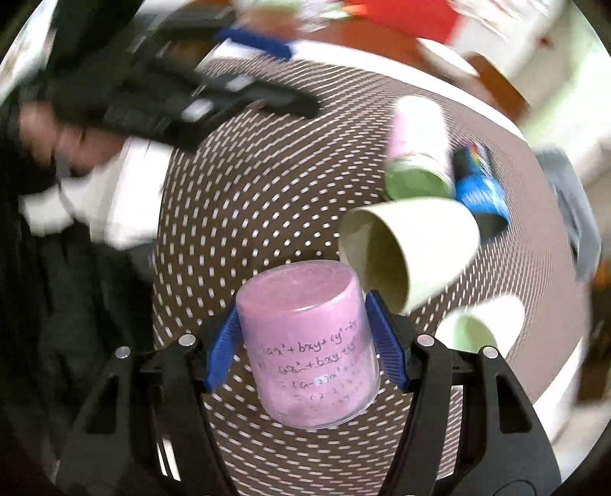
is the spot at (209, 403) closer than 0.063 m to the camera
no

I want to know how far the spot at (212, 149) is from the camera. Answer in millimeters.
Looks like 211 mm.

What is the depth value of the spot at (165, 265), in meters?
The spot at (165, 265) sits about 0.166 m away.

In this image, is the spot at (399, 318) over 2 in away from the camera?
yes

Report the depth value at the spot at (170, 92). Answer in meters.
0.071 m from the camera.

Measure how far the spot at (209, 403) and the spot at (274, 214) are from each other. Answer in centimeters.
I'd say 16.4 cm.

